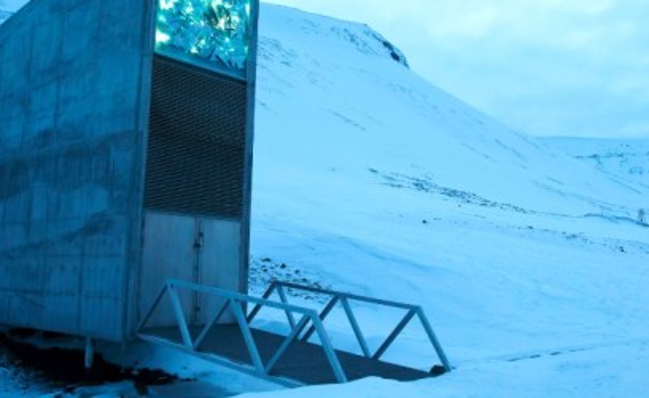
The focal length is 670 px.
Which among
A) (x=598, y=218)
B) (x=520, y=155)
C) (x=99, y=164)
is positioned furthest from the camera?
(x=520, y=155)

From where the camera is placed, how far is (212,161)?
11079mm

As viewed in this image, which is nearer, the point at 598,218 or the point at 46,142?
the point at 46,142

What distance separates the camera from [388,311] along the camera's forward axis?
1410 centimetres

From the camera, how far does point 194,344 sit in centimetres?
936

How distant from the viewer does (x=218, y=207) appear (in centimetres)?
1127

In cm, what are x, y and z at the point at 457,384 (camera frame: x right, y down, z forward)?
(155, 214, 799)

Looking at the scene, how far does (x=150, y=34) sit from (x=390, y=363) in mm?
5836

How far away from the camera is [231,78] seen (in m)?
11.3

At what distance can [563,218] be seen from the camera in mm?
37414

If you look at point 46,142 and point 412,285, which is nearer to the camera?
point 46,142

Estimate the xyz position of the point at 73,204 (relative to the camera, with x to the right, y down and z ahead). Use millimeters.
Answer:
(-4031, 73, 11012)

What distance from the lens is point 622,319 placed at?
14660mm

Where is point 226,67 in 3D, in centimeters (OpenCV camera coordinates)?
(-162, -219, 1113)

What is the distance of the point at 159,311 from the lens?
33.6ft

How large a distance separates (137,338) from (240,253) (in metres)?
2.34

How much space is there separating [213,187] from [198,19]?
107 inches

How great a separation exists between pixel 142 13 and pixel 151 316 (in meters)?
4.47

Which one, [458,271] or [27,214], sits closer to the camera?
[27,214]

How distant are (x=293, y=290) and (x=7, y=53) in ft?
24.7

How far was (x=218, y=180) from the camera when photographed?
36.9ft

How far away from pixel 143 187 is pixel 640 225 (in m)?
35.8

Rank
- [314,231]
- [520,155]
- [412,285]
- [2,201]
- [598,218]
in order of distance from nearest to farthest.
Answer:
[2,201] < [412,285] < [314,231] < [598,218] < [520,155]
